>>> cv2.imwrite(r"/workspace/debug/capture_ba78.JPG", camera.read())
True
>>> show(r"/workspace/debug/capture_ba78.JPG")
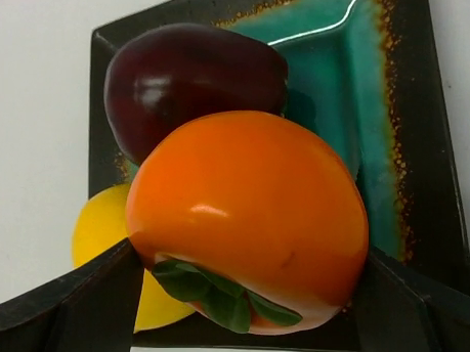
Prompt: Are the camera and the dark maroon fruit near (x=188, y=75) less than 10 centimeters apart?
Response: No

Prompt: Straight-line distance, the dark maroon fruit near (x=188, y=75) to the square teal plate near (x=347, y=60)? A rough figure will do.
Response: Around 9 centimeters

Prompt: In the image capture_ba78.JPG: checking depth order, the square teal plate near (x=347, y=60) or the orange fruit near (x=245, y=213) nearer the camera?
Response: The orange fruit

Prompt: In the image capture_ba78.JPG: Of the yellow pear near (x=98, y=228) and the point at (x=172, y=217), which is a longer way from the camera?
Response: The yellow pear near (x=98, y=228)

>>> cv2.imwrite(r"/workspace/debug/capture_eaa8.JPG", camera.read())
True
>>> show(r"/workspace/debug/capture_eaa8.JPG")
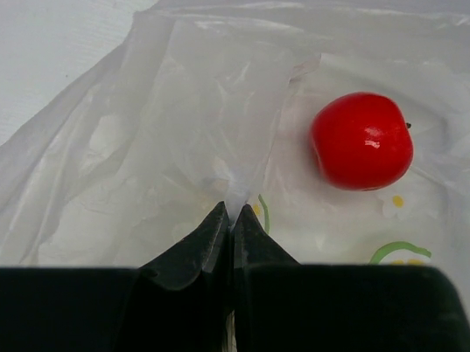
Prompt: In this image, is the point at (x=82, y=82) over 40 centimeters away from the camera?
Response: No

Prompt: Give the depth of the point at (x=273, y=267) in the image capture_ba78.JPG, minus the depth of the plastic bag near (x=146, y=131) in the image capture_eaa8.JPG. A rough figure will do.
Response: -14 centimeters

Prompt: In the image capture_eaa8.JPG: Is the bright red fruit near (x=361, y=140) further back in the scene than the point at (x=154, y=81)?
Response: No

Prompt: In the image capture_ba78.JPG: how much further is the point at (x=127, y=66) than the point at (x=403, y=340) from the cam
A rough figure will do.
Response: Around 8 centimeters

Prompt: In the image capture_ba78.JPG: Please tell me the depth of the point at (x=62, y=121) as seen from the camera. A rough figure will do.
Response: Around 31 centimeters

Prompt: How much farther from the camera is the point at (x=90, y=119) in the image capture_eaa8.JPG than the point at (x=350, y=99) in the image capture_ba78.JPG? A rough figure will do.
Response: 4 centimeters

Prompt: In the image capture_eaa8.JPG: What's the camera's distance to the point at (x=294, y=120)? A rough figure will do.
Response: Around 26 centimeters

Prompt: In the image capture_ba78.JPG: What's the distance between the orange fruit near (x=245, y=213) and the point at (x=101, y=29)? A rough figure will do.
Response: Around 21 centimeters

